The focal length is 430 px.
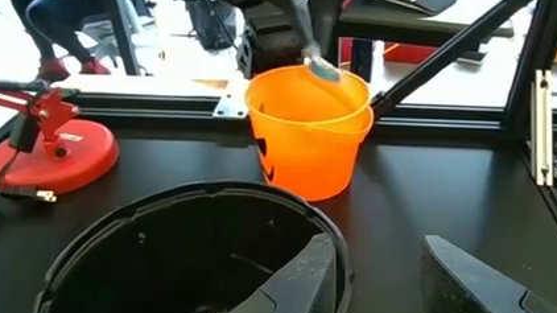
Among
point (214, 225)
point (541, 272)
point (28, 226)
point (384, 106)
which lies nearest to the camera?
point (214, 225)

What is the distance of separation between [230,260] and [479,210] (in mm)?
303

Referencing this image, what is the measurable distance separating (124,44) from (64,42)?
417 mm

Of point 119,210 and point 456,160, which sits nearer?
point 119,210

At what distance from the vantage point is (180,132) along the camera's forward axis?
64.7 cm

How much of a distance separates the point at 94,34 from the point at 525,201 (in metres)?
2.454

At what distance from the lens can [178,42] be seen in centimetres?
327.5

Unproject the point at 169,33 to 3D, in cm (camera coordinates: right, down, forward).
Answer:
(-78.2, -89.2, 329.0)

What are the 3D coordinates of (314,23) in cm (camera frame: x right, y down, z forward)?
(3.9, -13.8, 45.1)

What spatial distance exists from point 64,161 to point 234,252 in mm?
309

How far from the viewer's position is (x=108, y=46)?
2.485 meters

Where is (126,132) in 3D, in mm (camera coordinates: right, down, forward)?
(-219, -33, 653)

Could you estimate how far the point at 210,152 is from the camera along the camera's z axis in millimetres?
601

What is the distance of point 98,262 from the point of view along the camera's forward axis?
0.285 meters

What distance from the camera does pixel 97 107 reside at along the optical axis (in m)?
0.716

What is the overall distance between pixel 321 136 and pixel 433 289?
1.162 feet

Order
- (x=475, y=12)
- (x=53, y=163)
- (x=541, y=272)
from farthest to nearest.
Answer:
(x=475, y=12)
(x=53, y=163)
(x=541, y=272)

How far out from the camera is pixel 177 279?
342 millimetres

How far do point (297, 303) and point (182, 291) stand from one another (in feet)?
0.991

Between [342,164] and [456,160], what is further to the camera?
[456,160]

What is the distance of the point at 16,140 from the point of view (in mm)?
543

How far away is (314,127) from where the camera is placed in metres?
0.428

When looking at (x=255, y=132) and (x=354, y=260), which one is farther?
(x=255, y=132)
